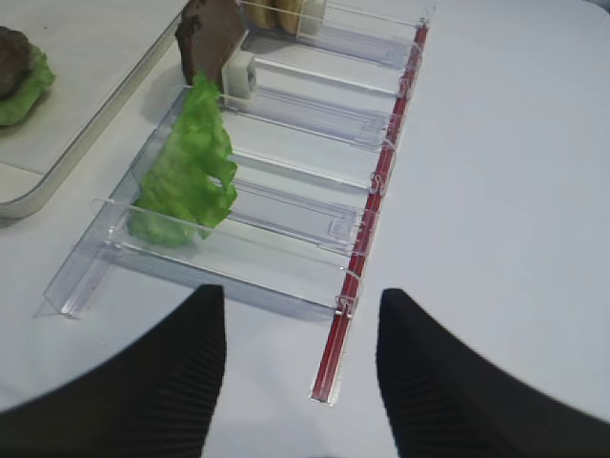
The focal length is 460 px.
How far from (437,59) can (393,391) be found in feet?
1.388

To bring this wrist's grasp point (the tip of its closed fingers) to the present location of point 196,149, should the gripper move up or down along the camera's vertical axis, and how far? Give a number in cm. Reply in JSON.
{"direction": "up", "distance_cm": 6.5}

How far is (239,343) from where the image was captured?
293 millimetres

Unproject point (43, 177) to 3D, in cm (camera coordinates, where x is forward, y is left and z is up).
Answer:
(34.1, 19.2, 2.7)

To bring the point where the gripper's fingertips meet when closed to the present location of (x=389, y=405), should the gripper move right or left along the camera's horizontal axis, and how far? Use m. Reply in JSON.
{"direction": "right", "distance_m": 0.019}

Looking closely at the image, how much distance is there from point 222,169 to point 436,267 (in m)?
0.166

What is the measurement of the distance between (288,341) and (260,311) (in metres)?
0.027

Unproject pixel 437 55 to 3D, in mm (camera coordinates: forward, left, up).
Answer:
(468, -129, 159)

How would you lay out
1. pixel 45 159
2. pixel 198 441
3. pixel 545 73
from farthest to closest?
1. pixel 545 73
2. pixel 45 159
3. pixel 198 441

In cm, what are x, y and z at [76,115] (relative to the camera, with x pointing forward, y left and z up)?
(38.8, 19.1, 8.2)

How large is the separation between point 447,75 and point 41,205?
0.368 metres

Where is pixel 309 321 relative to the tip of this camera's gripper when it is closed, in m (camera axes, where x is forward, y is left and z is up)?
(0.182, -0.002, -0.044)

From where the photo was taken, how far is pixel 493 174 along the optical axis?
38.5cm

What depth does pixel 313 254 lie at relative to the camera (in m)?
0.332

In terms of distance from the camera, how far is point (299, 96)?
0.423 meters

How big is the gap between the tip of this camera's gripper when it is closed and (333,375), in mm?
179

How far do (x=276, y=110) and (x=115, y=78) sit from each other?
0.479ft

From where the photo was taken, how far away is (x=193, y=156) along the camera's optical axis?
286 millimetres

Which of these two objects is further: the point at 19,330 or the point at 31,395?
the point at 19,330

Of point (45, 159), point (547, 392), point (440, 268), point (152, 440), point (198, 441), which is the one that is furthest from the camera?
point (45, 159)

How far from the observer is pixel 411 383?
0.091 m

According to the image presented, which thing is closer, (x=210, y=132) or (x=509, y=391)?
(x=509, y=391)

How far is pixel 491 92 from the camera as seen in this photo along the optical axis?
441mm

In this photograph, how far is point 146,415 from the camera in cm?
6.5

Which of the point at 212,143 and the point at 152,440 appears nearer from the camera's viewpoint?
the point at 152,440

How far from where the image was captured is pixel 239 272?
321 mm

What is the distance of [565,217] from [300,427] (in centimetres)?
25.6
